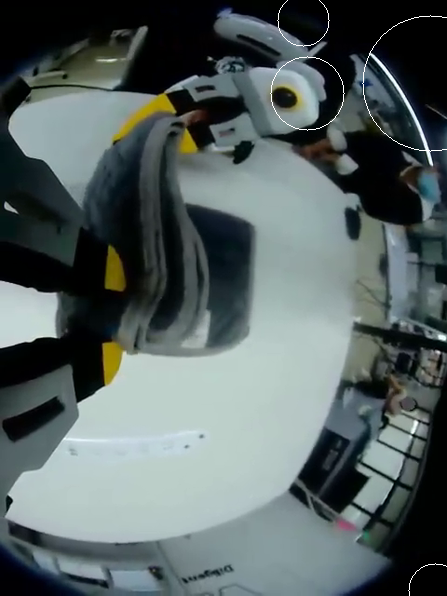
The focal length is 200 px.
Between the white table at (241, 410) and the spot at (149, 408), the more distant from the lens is the white table at (241, 410).
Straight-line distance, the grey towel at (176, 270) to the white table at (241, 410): 30 cm.
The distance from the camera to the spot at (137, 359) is 23 cm.
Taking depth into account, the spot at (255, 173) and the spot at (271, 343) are 30 cm apart.
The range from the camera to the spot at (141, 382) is 24 cm.
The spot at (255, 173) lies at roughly 27 cm from the camera.
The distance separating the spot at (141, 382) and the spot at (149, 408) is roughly 5 cm.
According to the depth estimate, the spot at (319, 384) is 45 cm from the camera.
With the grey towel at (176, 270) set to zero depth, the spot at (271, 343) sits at 21 cm.
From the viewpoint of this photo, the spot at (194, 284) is 12 cm away.
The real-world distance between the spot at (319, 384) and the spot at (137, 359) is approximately 45 cm.
